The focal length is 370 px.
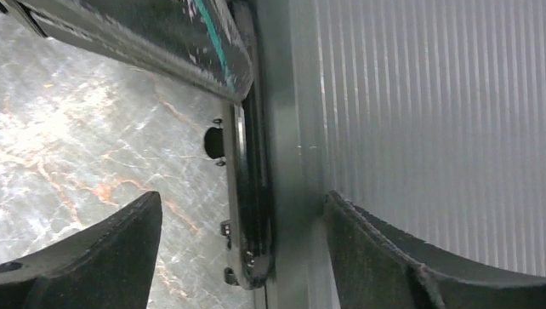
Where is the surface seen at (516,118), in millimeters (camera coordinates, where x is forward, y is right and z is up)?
(180, 114, 17)

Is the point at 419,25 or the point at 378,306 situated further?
the point at 419,25

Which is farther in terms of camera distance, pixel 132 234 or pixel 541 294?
pixel 132 234

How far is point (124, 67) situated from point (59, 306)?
200 mm

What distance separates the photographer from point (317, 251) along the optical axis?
15.1 cm

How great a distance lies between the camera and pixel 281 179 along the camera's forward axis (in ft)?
0.492

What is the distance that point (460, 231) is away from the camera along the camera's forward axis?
0.175 meters

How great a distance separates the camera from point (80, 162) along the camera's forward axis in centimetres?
23.0

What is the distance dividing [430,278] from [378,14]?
12.9 centimetres

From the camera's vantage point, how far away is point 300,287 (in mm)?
152

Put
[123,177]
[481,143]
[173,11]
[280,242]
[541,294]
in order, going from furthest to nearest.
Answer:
[123,177], [481,143], [280,242], [173,11], [541,294]

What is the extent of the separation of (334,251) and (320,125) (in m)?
0.051

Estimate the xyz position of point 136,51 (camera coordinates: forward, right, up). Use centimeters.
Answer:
(11.6, -4.4, 3.3)

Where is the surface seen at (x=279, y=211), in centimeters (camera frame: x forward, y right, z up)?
(15.1, 0.2, -2.3)

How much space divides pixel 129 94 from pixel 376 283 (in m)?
0.201

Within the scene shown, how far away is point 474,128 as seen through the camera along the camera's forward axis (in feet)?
0.576

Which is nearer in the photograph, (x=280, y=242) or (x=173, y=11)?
(x=173, y=11)

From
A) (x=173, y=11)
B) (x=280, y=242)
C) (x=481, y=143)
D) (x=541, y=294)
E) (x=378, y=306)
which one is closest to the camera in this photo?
(x=541, y=294)

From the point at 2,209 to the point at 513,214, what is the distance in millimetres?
288

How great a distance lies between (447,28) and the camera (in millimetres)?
172

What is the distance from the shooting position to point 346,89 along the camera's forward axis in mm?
158

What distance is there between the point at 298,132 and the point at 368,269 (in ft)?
0.220

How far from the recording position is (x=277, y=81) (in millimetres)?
150
